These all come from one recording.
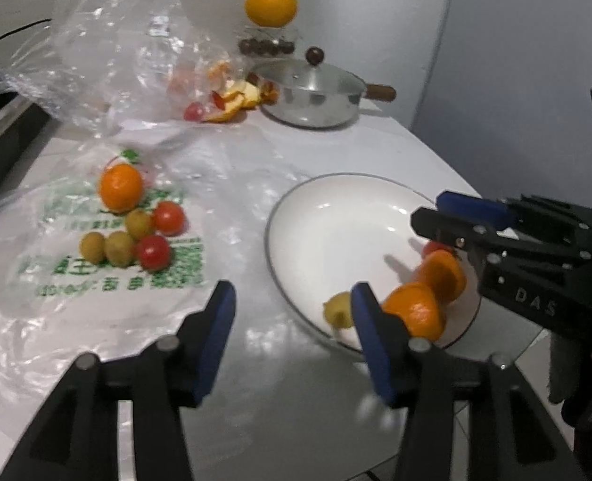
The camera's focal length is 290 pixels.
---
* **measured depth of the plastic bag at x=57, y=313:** 0.158 m
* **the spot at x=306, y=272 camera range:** 0.213 m
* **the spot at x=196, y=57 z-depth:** 0.304 m
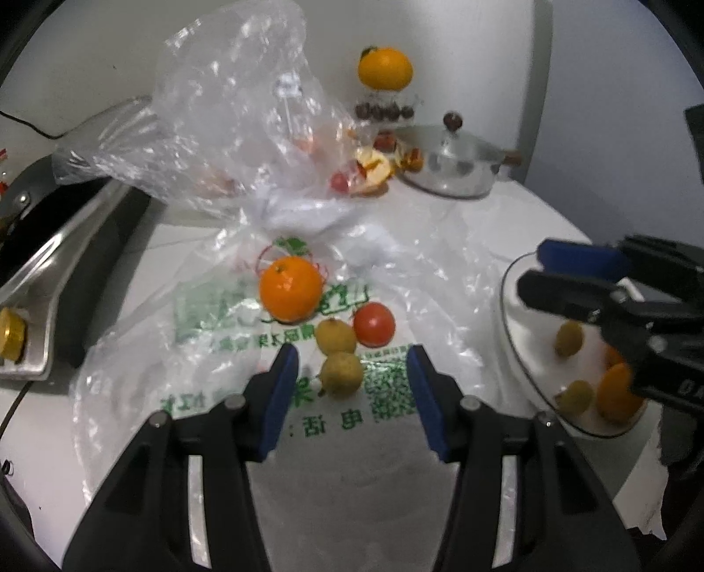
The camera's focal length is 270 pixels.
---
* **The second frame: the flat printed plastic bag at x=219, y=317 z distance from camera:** 0.185 m
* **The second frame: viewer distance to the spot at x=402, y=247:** 0.241 m
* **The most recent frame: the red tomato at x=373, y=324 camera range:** 0.169 m
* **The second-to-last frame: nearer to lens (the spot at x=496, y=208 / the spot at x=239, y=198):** the spot at x=496, y=208
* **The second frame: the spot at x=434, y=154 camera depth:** 0.294 m
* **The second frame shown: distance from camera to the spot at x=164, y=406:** 0.134 m
